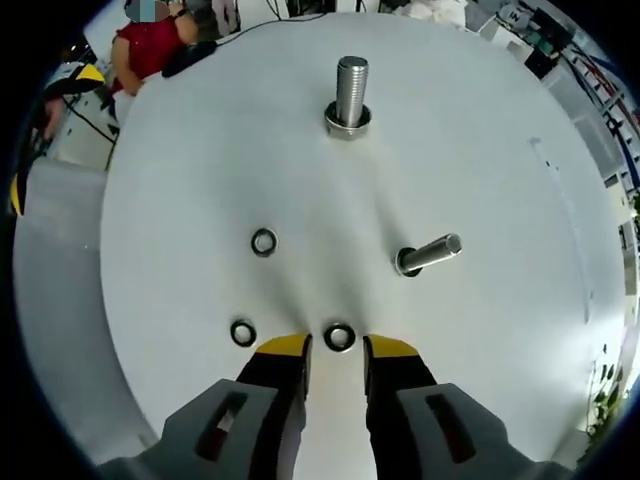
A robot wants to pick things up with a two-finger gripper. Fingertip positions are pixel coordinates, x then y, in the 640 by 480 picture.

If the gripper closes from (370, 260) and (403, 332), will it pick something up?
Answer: No

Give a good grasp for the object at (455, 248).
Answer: [[415, 228], [435, 283]]

